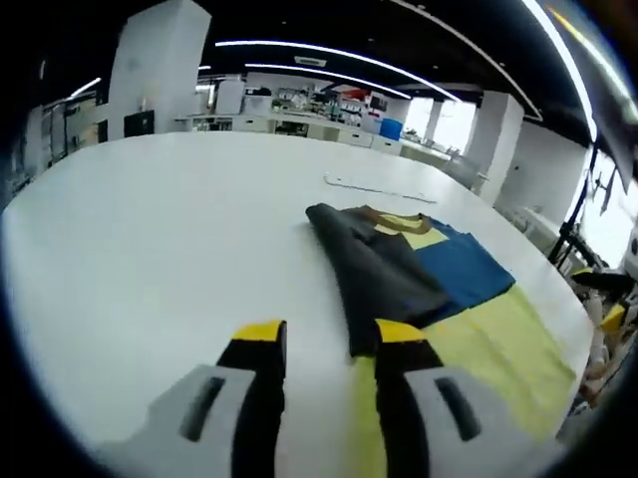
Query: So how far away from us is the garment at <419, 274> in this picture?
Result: roughly 0.225 metres
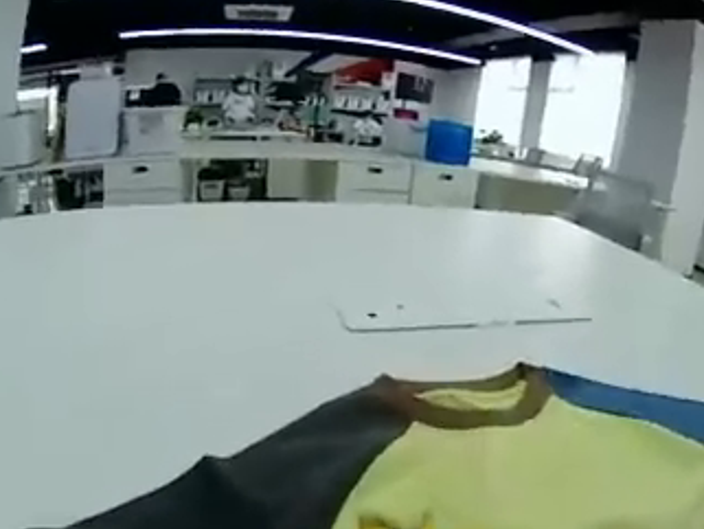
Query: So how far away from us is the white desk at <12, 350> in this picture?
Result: roughly 0.341 metres
